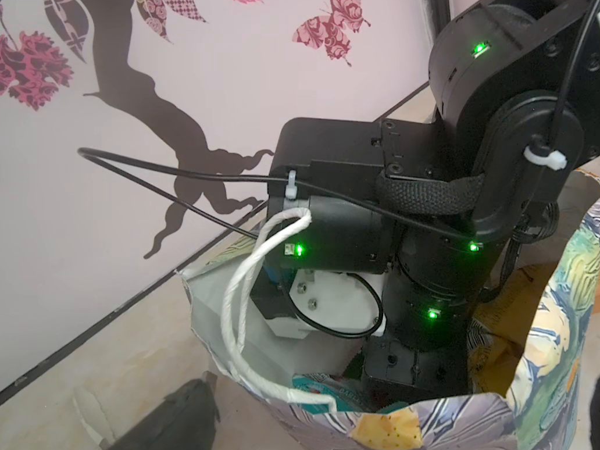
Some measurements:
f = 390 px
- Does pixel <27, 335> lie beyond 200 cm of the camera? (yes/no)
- no
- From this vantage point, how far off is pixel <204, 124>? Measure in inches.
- 26.1 in
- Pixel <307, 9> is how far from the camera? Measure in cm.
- 68.0 cm
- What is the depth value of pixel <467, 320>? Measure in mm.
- 227 mm
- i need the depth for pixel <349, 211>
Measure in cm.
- 17.8 cm
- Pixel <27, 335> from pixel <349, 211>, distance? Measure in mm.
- 604 mm
